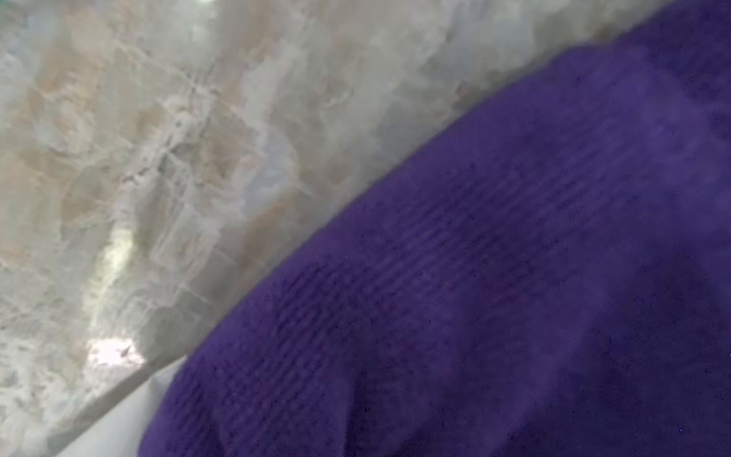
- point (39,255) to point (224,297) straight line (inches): 1.3
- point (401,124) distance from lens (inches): 3.5
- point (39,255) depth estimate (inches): 3.3
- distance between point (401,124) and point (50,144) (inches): 2.2
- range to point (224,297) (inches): 3.7
